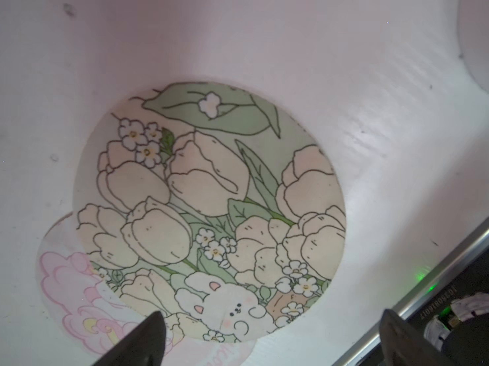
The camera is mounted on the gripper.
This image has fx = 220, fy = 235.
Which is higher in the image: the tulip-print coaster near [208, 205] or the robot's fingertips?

In the image, the tulip-print coaster near [208, 205] appears higher than the robot's fingertips.

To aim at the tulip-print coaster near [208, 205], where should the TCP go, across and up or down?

Move 45 mm to the left and 20 mm up to align with the tulip-print coaster near [208, 205].

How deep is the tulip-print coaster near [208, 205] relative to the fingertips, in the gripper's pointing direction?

62 mm more.

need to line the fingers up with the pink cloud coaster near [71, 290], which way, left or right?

Confirmed: left.

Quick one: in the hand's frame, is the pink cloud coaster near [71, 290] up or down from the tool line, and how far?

The up/down offset of the pink cloud coaster near [71, 290] from the tool axis, in the tool frame, is 56 mm down.

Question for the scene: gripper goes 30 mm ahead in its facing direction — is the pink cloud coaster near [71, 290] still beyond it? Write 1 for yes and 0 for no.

1

